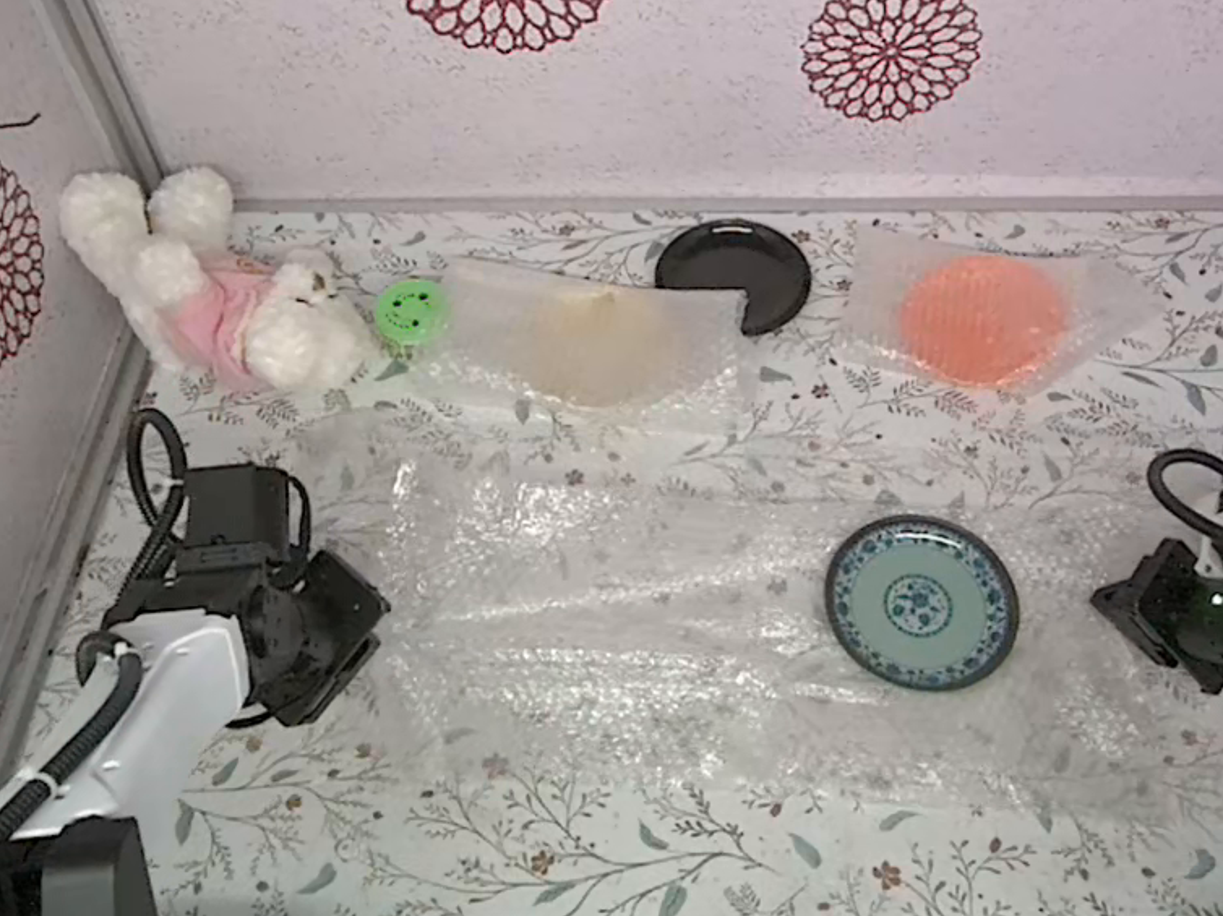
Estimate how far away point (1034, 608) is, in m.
0.945
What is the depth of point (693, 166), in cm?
124.1
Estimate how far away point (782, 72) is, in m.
1.163
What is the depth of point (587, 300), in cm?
113.5
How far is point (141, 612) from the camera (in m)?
0.626
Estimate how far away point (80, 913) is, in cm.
42.0
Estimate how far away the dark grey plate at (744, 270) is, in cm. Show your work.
Real size ≈ 14.1 cm
Edge pixels: (678, 238), (809, 303)
Apparent size = √((809 − 678)² + (303 − 238)²) = 146 px
Focal length ≈ 1210 px
Depth = focal length × real size / apparent size = 1210 × 14.1 / 146 = 116.9 cm
